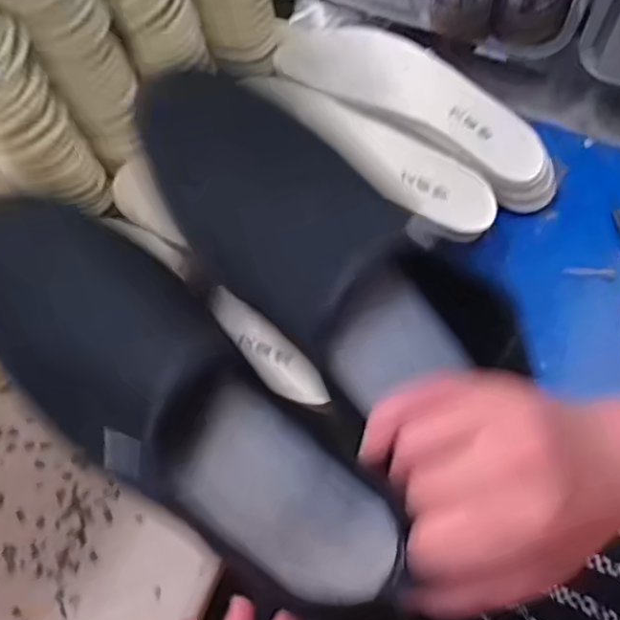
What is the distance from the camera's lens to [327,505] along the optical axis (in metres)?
0.253

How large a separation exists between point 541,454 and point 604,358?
37.0cm

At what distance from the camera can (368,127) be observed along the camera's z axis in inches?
20.67

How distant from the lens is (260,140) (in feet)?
0.922

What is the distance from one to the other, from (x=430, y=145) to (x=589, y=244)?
171mm

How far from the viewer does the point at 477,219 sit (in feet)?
1.662

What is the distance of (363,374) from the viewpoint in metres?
0.271

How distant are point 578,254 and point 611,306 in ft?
0.199

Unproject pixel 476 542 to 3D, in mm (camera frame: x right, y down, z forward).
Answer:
(56, 77, 176)

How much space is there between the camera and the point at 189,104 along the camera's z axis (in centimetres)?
27.3

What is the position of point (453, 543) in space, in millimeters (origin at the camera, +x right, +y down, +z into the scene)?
(49, 79, 180)

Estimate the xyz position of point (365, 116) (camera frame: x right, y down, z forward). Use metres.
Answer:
(0.052, -0.156, 0.528)

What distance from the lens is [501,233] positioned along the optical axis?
0.549m

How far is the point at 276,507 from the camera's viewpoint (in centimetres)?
25.1

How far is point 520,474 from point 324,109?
41.0 centimetres

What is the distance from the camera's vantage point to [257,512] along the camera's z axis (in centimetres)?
24.9

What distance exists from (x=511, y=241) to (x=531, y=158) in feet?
0.245

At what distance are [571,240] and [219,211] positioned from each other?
386mm
